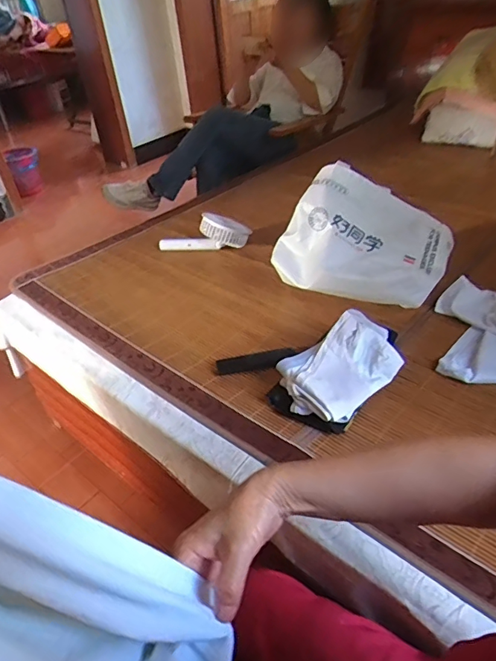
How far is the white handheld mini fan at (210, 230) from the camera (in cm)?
127.5
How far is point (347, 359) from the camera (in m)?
0.76
